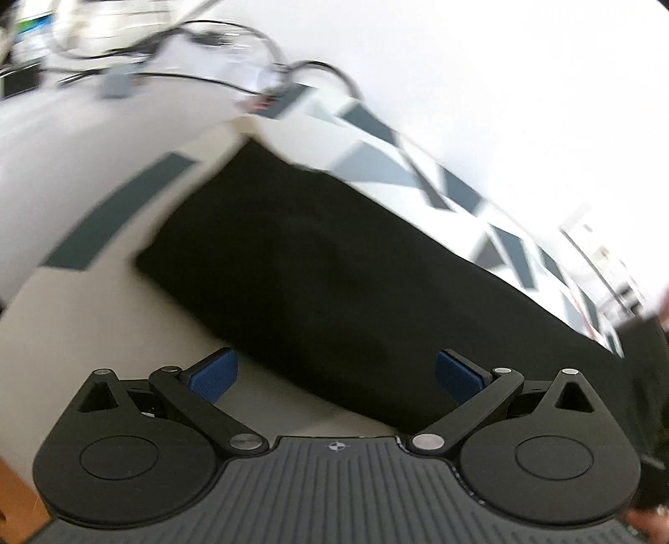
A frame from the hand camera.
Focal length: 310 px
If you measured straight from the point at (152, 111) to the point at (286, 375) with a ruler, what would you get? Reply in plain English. As the crow flies, the point at (152, 111) to the point at (286, 375) is 273 millimeters.
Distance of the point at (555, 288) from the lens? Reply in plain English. The point at (555, 288) is at a depth of 487 millimeters.
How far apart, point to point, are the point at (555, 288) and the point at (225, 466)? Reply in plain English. The real-world distance between the point at (555, 288) and the point at (225, 466) is approximately 616 millimeters.
